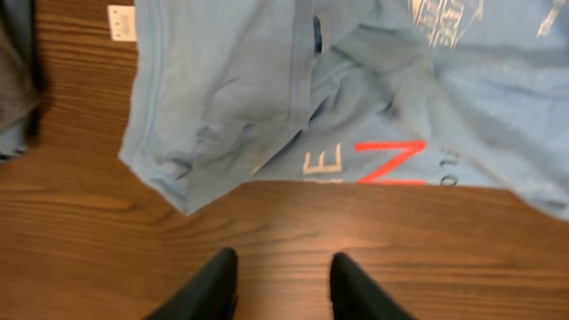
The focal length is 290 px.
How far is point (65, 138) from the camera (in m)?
0.27
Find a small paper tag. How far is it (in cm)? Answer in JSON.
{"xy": [121, 12], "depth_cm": 23.0}
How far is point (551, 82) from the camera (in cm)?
21.1
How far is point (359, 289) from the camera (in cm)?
6.6
